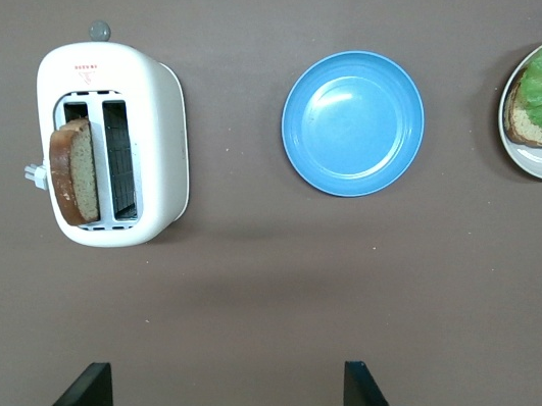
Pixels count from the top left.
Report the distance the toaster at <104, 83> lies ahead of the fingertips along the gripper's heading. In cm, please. 26.0cm
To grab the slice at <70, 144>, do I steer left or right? left
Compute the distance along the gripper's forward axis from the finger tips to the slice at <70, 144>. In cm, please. 22.6cm
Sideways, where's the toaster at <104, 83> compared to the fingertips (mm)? 145mm to the left
